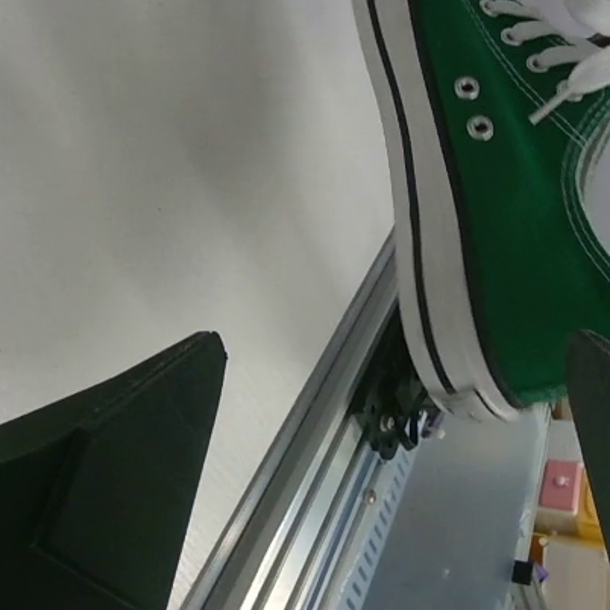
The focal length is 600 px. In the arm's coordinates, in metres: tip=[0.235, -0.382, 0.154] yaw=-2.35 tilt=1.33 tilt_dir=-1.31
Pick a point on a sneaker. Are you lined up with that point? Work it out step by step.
Sneaker: pixel (498, 105)
Going straight down, the gripper lands at: (44, 345)
Offset right in the image ≈ 0.055 m
Offset up in the image ≈ 0.081 m
Image right, in the arm's axes = (cos(yaw), sin(yaw)) = (cos(-2.35), sin(-2.35)) = (-0.703, -0.711)
Image up, in the arm's axes = (-sin(yaw), cos(yaw)) = (0.711, -0.703)
Move = offset right · image right + offset up · image up = 0.055 · (-0.703, -0.711) + 0.081 · (0.711, -0.703) = (0.019, -0.096) m
Target = tip + move = (0.235, -0.382) + (0.019, -0.096) = (0.254, -0.478) m
Length of the move = √(0.019² + (-0.096)²) = 0.098 m
Lined up (within 0.02 m)? 0.098 ≥ 0.02, so no
